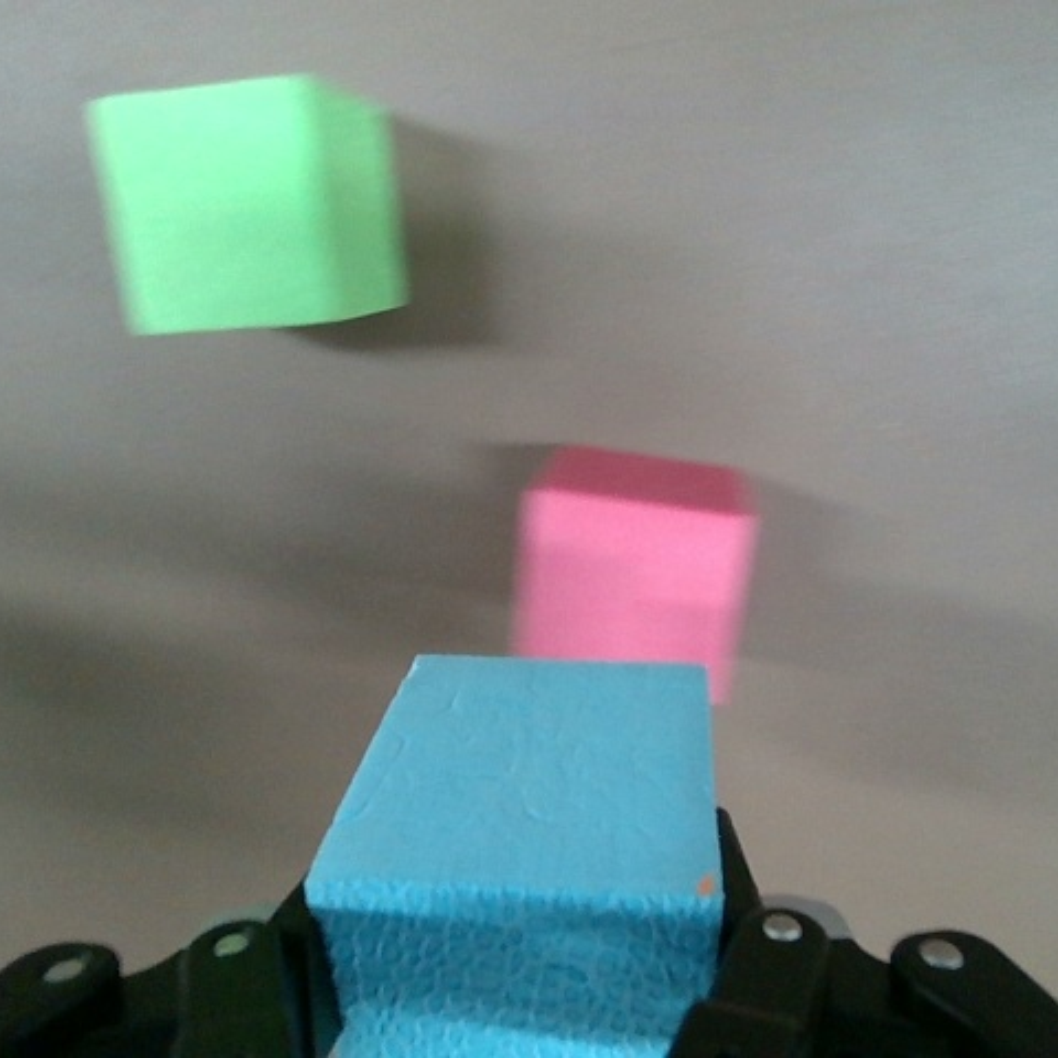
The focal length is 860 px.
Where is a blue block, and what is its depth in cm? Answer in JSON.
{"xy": [525, 849], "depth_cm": 12.3}
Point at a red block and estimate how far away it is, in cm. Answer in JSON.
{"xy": [633, 563], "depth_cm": 24.0}
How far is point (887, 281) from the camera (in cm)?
26.2
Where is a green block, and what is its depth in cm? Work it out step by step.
Pixel: (243, 203)
Endpoints: (234, 80), (263, 327)
Apparent size = √((263 - 234)² + (327 - 80)²) = 249 px
Real size ≈ 5.9 cm
Depth = focal length · real size / apparent size = 860 · 5.9 / 249 = 20.4 cm
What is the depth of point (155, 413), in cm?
30.8
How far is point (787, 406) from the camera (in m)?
0.28
